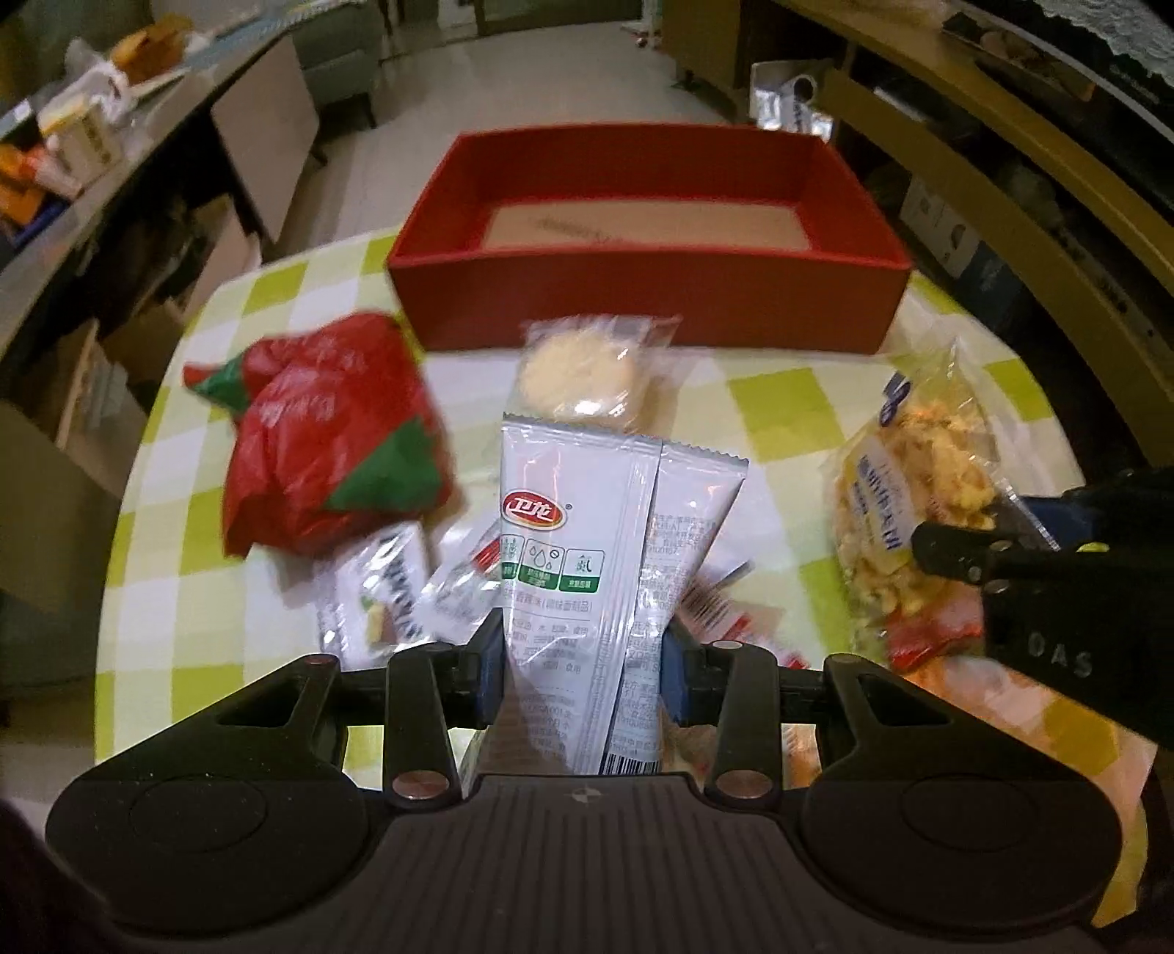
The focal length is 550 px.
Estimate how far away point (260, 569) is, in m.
0.252
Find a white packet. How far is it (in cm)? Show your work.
Pixel: (577, 488)
Endpoints: (502, 594), (632, 616)
Apparent size = sqrt((632 - 502)^2 + (616 - 594)^2) = 132 px
True size ≈ 3.3 cm
Depth = focal length * true size / apparent size = 550 * 3.3 / 132 = 13.8 cm
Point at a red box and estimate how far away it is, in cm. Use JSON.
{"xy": [695, 223], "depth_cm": 37.0}
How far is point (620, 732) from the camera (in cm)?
12.6
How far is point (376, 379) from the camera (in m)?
0.254
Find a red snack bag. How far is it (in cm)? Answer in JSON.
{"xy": [340, 452], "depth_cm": 22.5}
